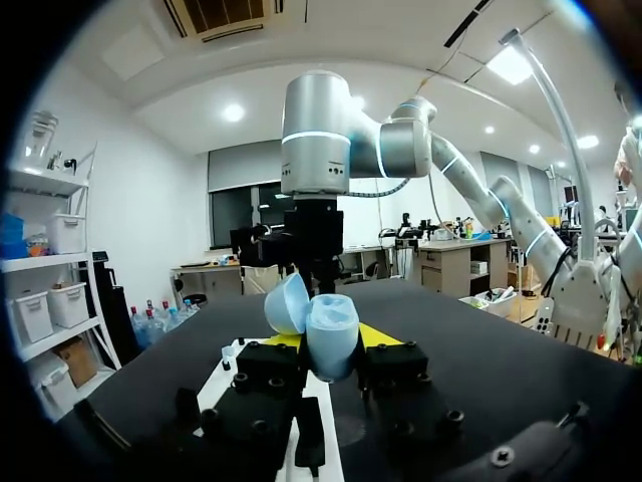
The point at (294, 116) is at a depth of 9 inches.
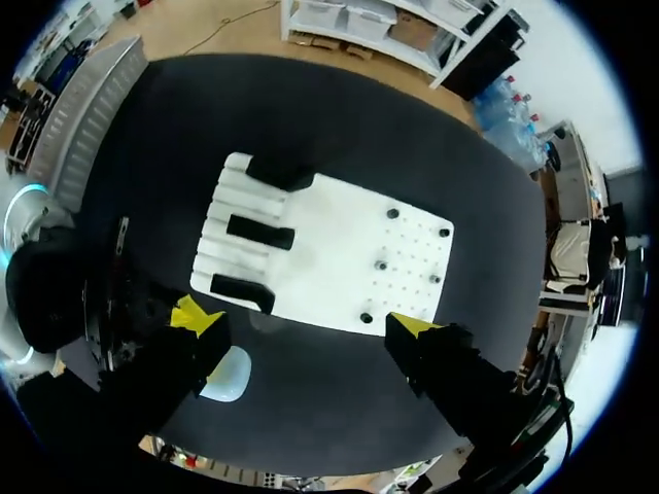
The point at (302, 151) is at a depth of 9 inches.
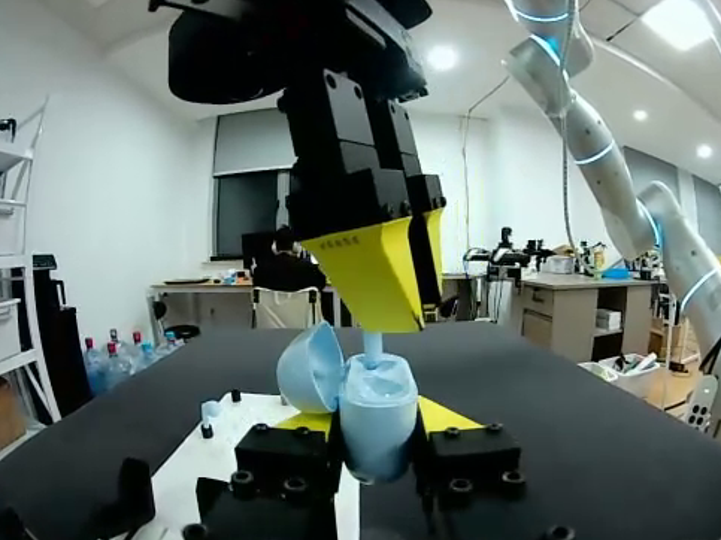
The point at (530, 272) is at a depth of 75 inches.
